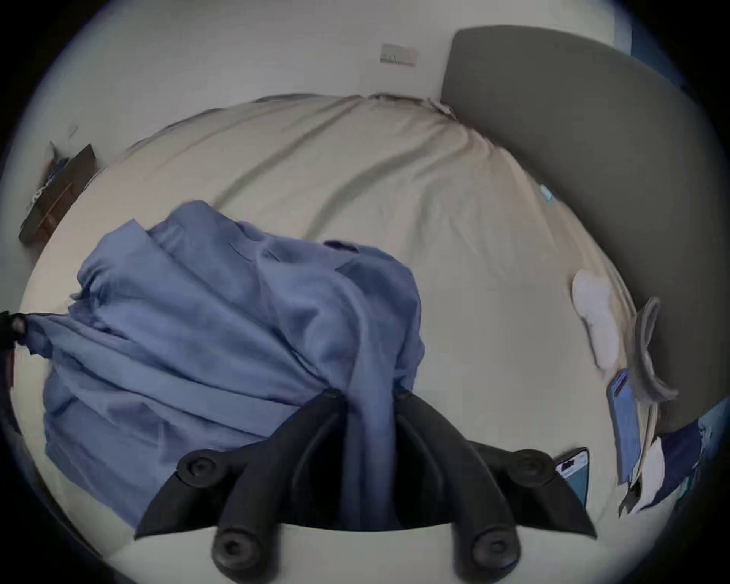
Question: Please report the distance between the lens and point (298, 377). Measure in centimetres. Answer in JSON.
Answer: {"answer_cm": 11.7}

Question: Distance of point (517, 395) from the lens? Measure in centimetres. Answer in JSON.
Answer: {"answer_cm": 13.3}

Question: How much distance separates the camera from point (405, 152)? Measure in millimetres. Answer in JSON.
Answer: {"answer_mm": 324}

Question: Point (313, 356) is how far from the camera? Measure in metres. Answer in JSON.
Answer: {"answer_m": 0.114}

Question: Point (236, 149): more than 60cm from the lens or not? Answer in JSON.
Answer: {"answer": false}

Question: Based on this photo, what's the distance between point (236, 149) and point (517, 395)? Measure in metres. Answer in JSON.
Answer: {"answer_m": 0.532}

